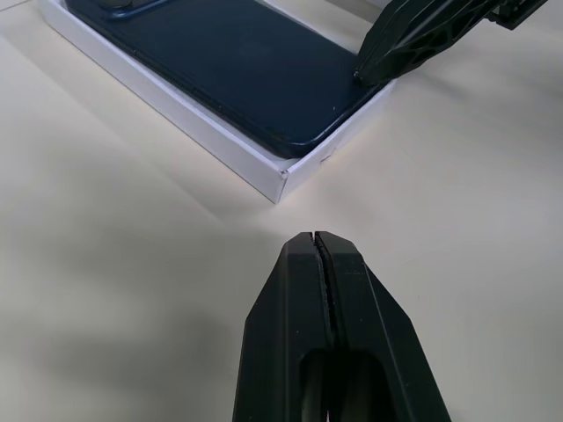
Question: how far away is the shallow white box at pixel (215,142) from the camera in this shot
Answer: Approx. 14.6 centimetres

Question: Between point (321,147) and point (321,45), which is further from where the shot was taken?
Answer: Point (321,45)

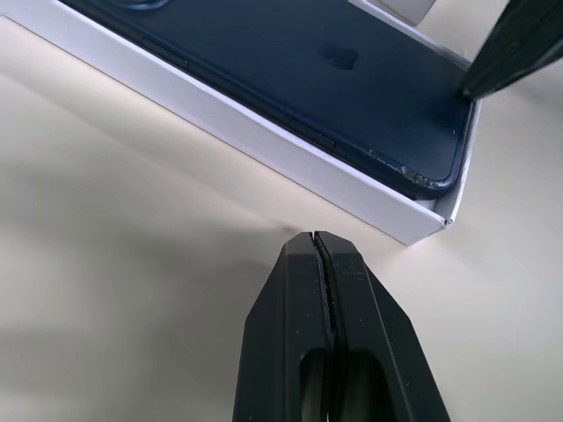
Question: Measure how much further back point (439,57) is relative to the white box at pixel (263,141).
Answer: Approx. 3.0 centimetres

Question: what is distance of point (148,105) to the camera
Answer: Approx. 12.5 centimetres

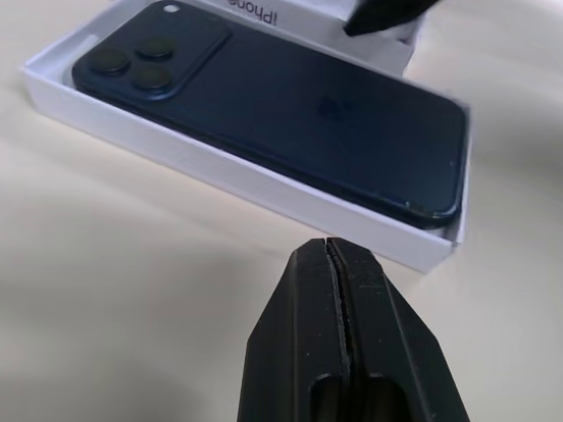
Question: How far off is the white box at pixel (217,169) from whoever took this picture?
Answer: Approx. 14.4 centimetres

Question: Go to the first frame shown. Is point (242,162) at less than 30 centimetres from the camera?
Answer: Yes

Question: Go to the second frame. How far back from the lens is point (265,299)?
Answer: Approx. 6.9 centimetres

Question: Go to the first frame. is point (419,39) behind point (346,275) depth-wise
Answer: Yes

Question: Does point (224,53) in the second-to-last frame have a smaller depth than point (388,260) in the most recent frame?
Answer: Yes

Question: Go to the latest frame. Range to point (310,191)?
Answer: Approx. 13.6 centimetres

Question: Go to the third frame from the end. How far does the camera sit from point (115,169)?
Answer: Approx. 14.6 centimetres

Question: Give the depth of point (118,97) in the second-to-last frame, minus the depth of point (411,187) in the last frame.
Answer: -2.1 centimetres

